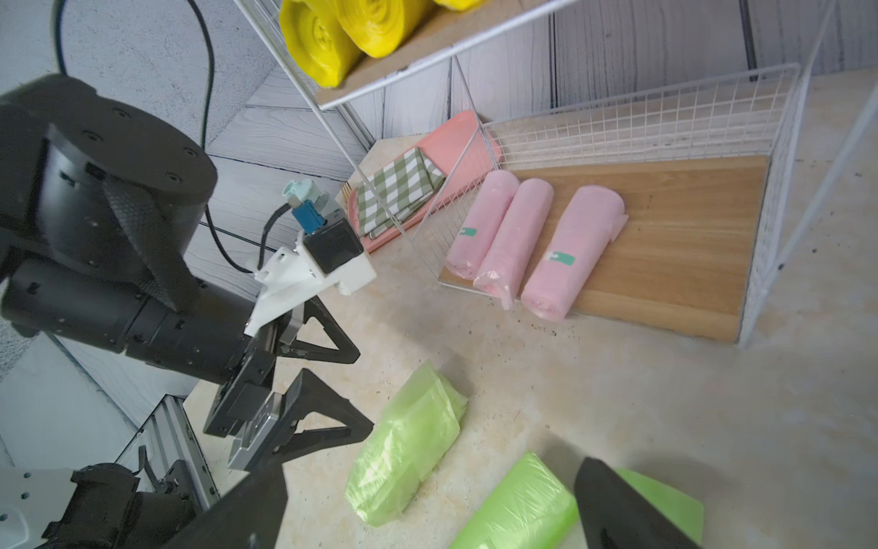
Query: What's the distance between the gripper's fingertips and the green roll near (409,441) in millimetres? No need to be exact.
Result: 187
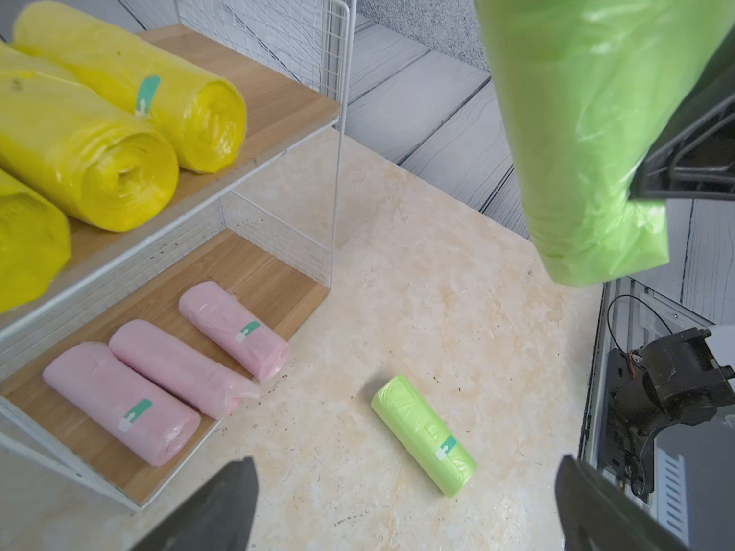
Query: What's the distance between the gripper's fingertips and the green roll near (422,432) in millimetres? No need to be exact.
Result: 278
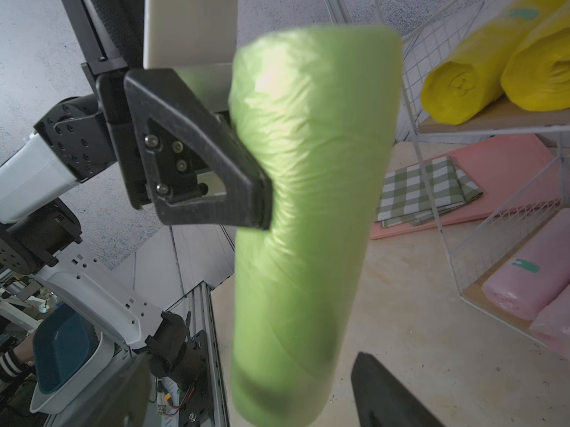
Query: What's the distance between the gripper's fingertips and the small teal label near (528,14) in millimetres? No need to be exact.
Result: 276
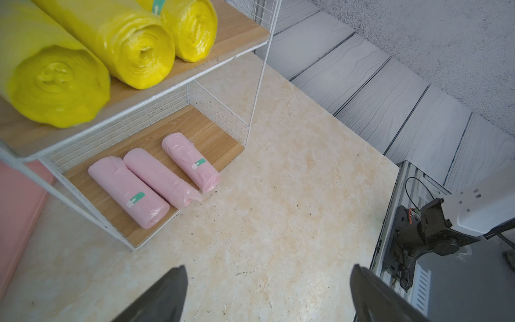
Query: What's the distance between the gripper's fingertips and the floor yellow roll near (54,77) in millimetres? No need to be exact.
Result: 163
